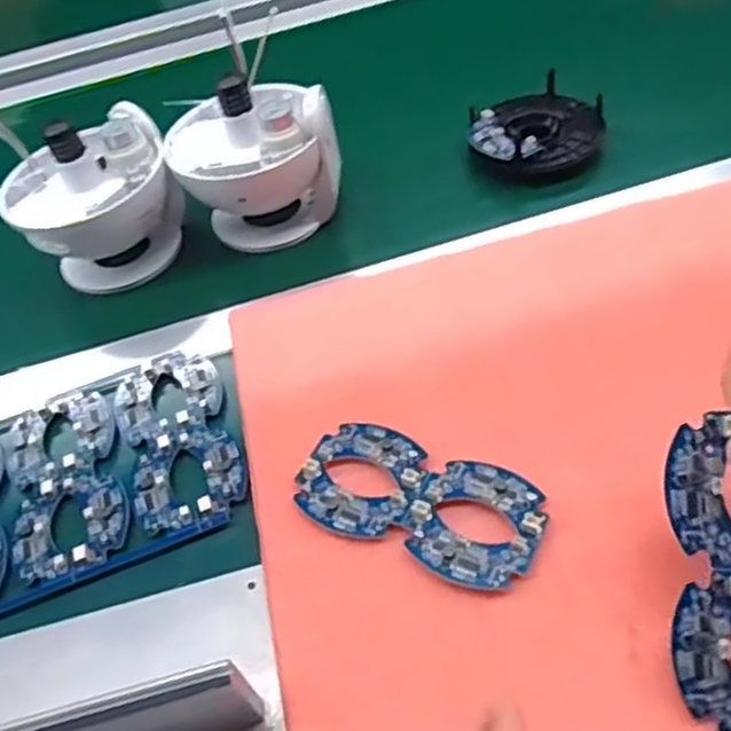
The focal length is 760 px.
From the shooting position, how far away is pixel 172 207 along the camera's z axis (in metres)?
0.60

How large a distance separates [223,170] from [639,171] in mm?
794

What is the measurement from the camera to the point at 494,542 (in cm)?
36.8

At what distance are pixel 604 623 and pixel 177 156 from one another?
41.1 cm

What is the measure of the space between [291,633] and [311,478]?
0.270 ft

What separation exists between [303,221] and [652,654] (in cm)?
38.3

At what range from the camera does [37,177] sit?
56.6 cm

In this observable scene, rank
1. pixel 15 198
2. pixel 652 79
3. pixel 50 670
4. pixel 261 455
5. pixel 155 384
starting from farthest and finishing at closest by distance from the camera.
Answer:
pixel 652 79 > pixel 15 198 > pixel 155 384 > pixel 261 455 > pixel 50 670

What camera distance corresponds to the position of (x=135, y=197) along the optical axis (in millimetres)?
527

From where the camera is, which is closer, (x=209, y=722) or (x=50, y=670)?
(x=209, y=722)

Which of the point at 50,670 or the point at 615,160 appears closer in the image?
the point at 50,670

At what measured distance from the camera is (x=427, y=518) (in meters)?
0.38

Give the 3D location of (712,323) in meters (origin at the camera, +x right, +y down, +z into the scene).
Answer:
(0.211, -0.026, 0.465)

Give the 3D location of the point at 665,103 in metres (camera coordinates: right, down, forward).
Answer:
(0.418, -0.365, 1.064)

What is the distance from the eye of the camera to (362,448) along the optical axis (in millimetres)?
416

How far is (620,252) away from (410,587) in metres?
0.25

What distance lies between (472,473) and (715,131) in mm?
880

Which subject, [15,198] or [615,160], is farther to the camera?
[615,160]

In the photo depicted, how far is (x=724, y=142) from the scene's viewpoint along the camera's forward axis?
1.07m

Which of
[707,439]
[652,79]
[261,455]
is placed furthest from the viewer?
[652,79]

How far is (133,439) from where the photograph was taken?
18.20 inches

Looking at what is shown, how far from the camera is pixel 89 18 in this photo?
74.47 inches

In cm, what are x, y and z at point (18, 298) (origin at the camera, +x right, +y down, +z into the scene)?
(-30.6, -5.9, 67.2)
